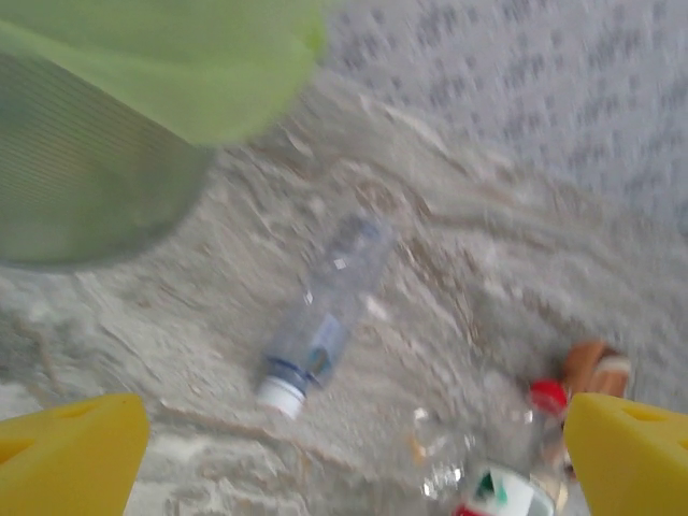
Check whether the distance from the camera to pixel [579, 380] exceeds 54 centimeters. no
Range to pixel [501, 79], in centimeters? 48.2 centimeters
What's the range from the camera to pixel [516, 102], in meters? 0.510 meters
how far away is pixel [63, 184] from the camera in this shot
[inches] 8.0 inches
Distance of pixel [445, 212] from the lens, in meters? 0.479 meters
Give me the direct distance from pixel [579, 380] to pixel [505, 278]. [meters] 0.128 meters
